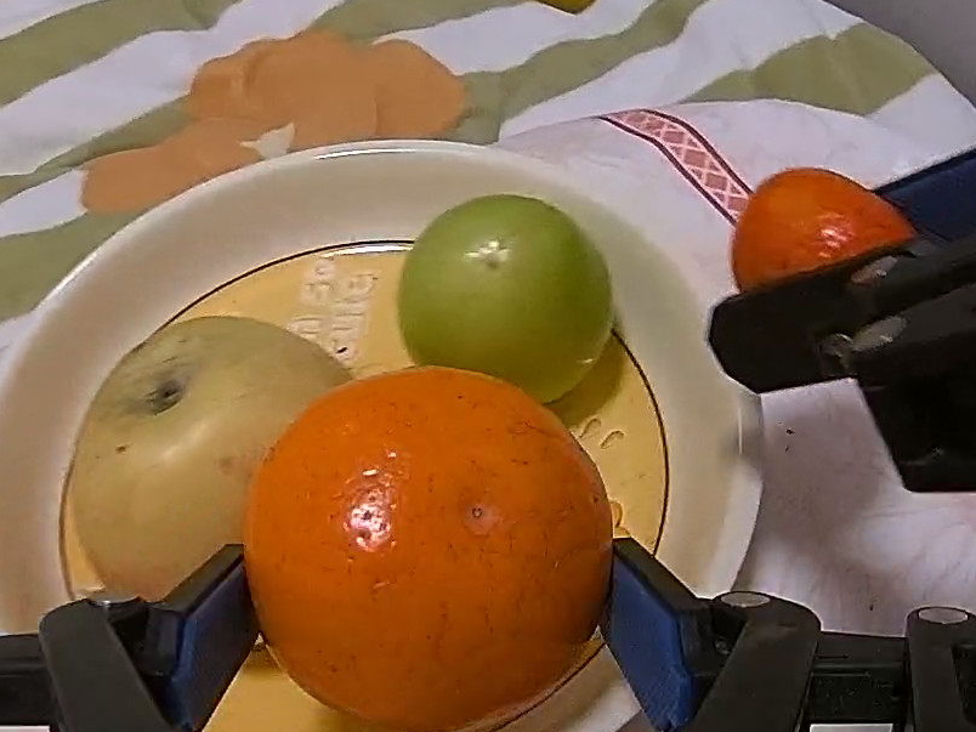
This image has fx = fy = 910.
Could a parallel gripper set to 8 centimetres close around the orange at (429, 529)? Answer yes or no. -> Yes
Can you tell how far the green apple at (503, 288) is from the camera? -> 20.9 centimetres
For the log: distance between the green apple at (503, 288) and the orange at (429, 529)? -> 9.5 centimetres
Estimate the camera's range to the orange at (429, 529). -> 12.5 centimetres
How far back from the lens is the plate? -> 28.3 centimetres
